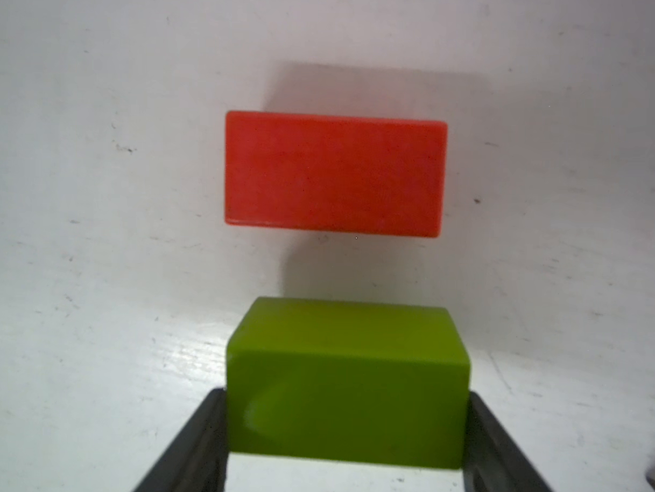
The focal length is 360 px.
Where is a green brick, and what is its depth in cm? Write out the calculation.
Pixel: (347, 378)
Edge pixels: (227, 372), (468, 390)
Apparent size = √((468 - 227)² + (390 - 372)²) = 242 px
Physical size ≈ 5.8 cm
Depth = focal length × physical size / apparent size = 360 × 5.8 / 242 = 8.6 cm
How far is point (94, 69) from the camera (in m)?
0.123
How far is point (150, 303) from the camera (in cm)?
13.1
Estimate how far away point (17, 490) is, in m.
0.140
